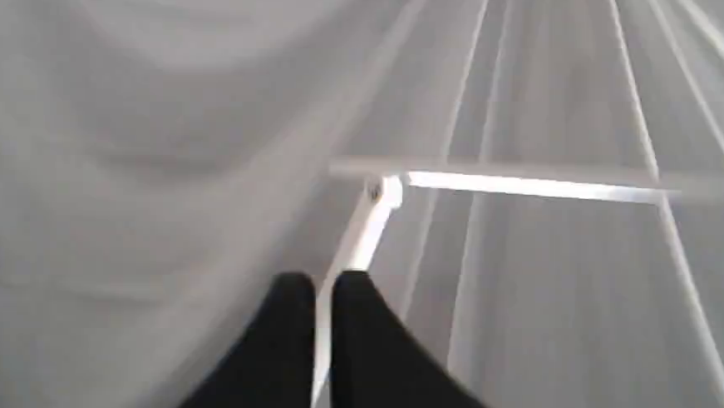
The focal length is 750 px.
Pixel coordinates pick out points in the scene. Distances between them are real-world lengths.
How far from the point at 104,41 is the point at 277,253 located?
441mm

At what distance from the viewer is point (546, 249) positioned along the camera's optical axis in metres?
1.361

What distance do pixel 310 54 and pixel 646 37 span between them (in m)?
0.582

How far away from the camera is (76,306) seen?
122.6 centimetres

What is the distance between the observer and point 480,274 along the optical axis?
134.1 centimetres

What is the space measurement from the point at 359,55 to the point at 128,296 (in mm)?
558

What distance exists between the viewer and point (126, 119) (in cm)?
120.5

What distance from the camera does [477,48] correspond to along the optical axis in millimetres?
1268

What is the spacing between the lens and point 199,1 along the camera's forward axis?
1199 millimetres

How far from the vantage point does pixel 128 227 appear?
123.1 cm

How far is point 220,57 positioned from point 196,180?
0.211 m

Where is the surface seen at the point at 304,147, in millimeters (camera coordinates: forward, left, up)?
(1244, 96, 94)

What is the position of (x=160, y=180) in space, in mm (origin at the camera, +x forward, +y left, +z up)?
(1236, 338, 39)

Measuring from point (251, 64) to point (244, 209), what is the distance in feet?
0.799

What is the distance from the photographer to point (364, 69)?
1.255 m

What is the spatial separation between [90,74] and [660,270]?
1.049 m

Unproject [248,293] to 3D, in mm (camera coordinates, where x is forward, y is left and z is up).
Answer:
(1235, 187, -146)

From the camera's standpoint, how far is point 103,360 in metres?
1.236
